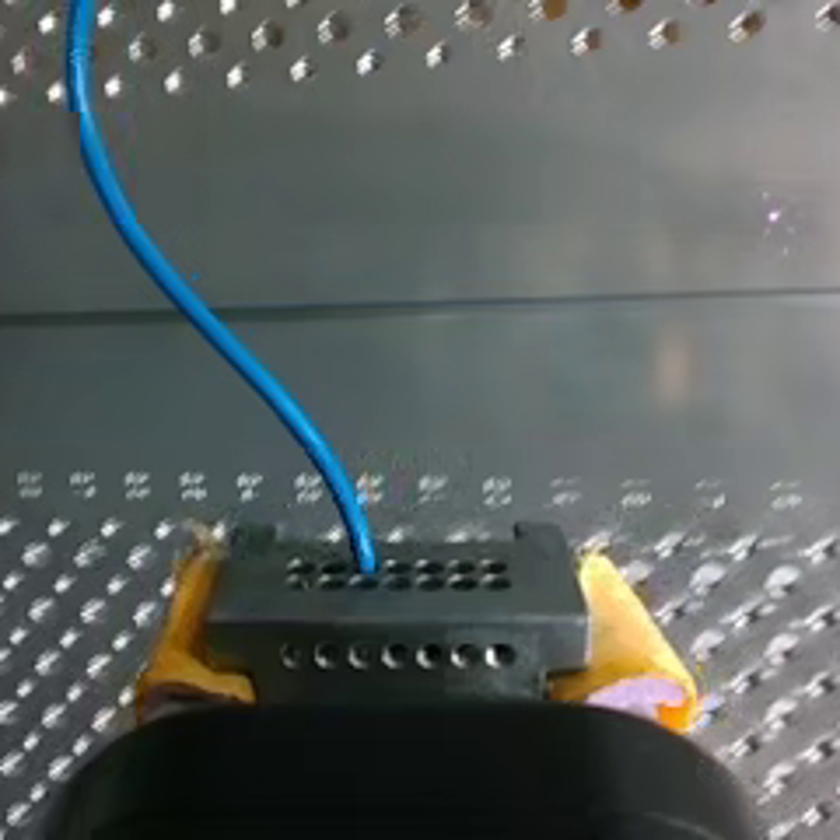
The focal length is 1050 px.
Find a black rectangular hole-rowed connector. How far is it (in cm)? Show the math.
Position in the image: (460, 624)
Opposite edges: (211, 617), (585, 612)
Span in pixels = √((585 − 211)² + (617 − 612)²) = 374 px
Real span ≈ 3.9 cm
Depth = focal length × real span / span in pixels = 1050 × 3.9 / 374 = 10.9 cm
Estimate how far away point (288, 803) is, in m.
0.07
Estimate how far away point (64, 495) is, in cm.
35.3
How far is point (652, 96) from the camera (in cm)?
27.9
